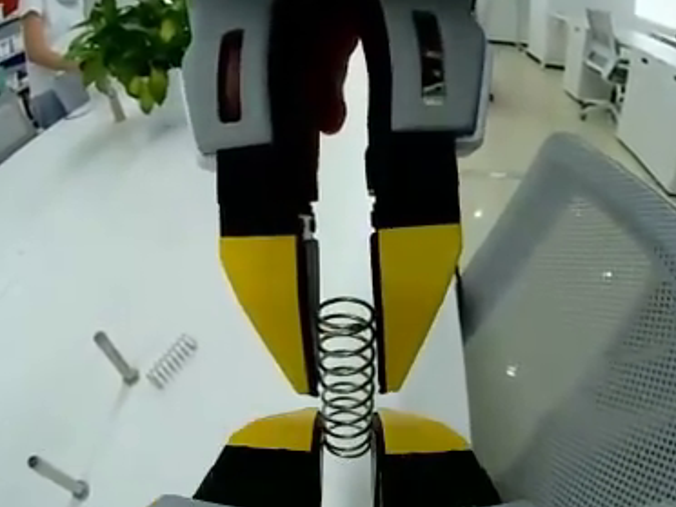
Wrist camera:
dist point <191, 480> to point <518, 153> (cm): 237
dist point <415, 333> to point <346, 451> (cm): 5
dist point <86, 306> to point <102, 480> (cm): 20
